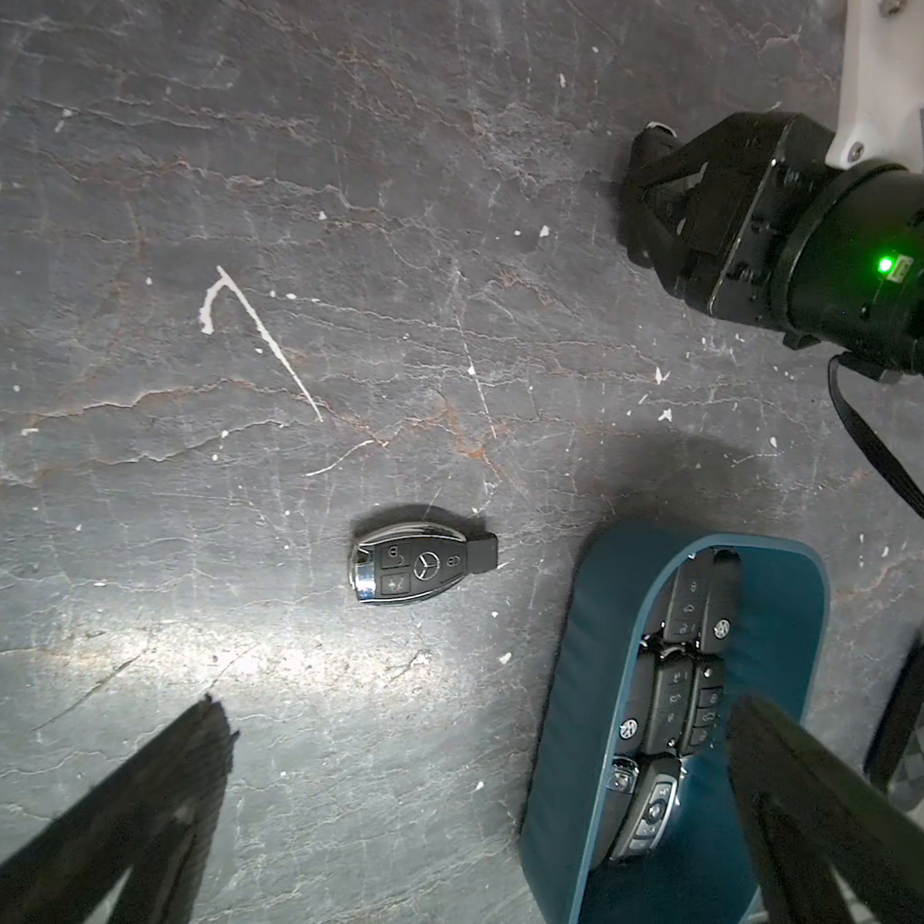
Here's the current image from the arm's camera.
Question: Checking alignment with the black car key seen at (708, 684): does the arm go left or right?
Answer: Right

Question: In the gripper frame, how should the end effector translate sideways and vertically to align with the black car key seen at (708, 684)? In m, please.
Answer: Right by 0.154 meters; down by 0.202 meters

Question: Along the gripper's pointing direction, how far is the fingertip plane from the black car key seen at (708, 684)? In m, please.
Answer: About 0.177 meters

